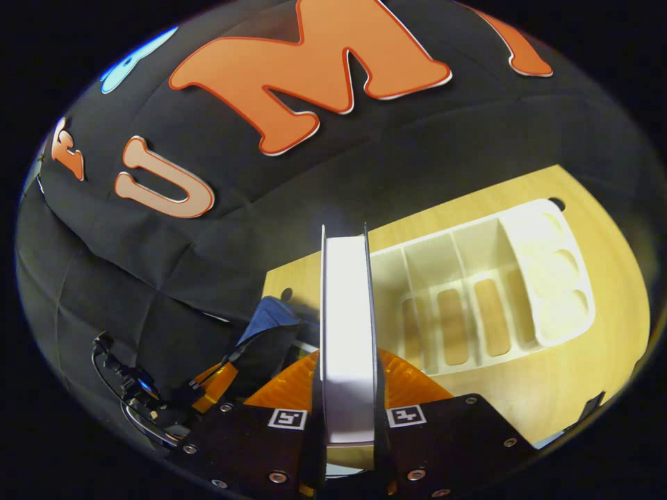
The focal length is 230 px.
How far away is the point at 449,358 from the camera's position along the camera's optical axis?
0.352 metres

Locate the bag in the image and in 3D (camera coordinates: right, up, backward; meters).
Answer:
[273, 312], at (-0.158, -0.185, -0.548)

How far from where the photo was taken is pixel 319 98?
26.9 centimetres

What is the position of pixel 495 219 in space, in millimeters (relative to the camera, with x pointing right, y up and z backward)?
(248, 55, -274)

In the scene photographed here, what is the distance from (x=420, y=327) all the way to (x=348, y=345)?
37.8cm

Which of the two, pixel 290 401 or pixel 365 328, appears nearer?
pixel 290 401

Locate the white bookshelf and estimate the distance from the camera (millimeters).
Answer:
[498, 278], 360 millimeters

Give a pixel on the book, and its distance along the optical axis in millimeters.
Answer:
(347, 312), 129 millimeters

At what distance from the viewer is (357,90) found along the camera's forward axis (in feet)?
0.849

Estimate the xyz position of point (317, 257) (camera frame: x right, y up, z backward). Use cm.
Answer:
(-5.6, -3.1, -75.6)

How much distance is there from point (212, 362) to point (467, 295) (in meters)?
1.127

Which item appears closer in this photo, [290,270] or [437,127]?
[437,127]

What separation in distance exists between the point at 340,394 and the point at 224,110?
43.5cm

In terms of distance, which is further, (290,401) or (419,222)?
(419,222)

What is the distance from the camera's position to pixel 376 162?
418mm

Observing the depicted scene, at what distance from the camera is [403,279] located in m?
0.436

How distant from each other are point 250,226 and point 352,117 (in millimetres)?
428

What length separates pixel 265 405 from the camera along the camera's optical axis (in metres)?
0.073

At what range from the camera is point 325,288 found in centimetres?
14.0

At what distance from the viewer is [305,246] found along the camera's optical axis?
0.732 m
